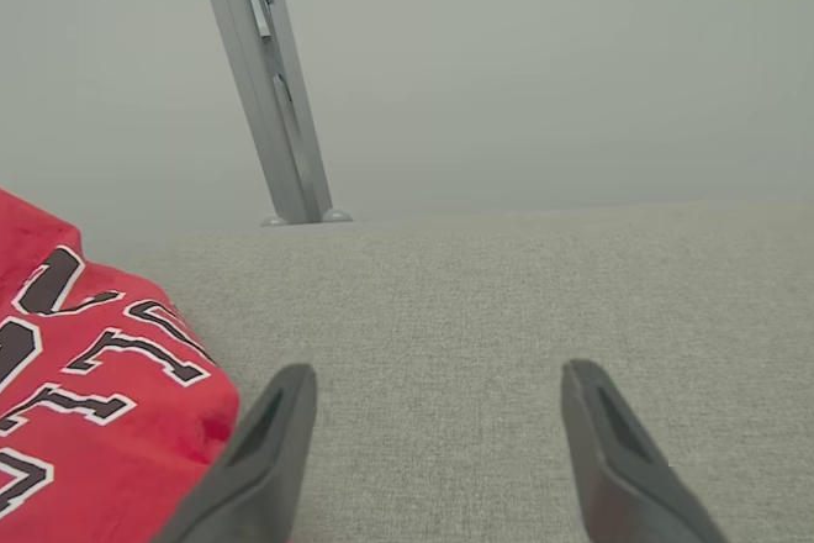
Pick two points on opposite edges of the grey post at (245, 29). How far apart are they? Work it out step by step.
True size ≈ 7.3 cm
Edges: (220, 36), (288, 18)
Size in the image = √((288 − 220)² + (36 − 18)²) = 70 px
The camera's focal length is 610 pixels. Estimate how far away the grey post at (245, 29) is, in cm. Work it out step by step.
Distance from the camera = focal length × true size ÷ size in the image = 610 × 7.3 ÷ 70 = 63.6 cm
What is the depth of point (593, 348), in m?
0.276
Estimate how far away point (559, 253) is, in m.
0.359
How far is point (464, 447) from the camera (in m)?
0.235
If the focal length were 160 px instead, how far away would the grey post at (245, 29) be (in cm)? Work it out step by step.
Distance from the camera = focal length × true size ÷ size in the image = 160 × 7.3 ÷ 70 = 16.7 cm
